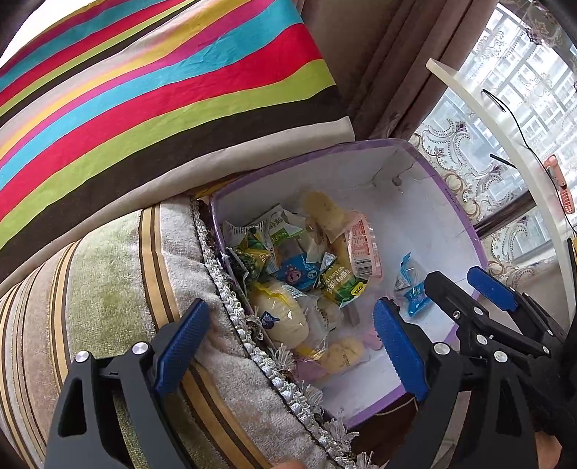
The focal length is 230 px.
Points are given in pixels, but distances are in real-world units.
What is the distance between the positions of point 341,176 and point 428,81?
1.825 ft

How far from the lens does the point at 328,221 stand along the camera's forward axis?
0.945 feet

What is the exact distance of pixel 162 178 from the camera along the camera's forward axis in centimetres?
16.4

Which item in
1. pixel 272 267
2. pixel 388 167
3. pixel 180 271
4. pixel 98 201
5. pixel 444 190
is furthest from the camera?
pixel 388 167

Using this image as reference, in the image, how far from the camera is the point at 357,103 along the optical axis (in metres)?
0.81

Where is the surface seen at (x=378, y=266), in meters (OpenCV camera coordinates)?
(0.119, 0.042, 0.283)

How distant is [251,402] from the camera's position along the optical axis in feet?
0.26

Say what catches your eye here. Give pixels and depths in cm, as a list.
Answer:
- fringed sofa cushion (115, 276): 9.6 cm

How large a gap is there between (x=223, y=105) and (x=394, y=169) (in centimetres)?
28.2

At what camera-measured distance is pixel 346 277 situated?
0.26 m

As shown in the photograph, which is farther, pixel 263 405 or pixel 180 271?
pixel 180 271

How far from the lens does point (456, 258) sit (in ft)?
0.96

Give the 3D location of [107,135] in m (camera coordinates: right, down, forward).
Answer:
(-0.193, -0.107, 0.171)

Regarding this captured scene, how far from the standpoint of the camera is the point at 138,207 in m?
0.16

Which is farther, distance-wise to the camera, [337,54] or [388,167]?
[337,54]

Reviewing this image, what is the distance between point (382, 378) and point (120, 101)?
0.45m

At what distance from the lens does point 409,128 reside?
0.66m

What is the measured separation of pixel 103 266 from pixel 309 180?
0.24m
